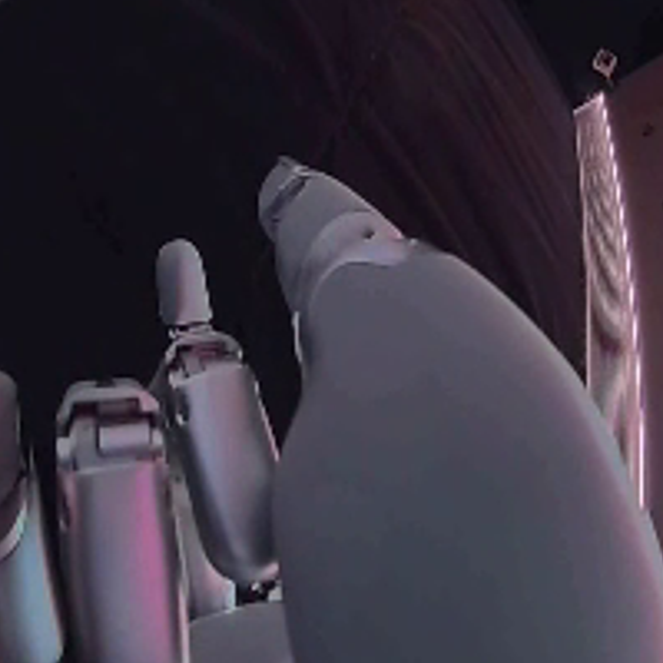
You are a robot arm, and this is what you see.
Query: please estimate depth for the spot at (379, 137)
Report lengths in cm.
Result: Maybe 103.7 cm.
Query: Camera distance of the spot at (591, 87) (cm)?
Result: It's about 315.4 cm away.
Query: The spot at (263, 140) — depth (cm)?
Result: Maybe 77.1 cm.
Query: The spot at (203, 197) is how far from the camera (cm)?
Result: Its depth is about 66.1 cm.
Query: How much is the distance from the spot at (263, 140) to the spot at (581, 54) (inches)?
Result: Straight line: 134.2 in.
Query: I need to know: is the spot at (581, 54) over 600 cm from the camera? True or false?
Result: false
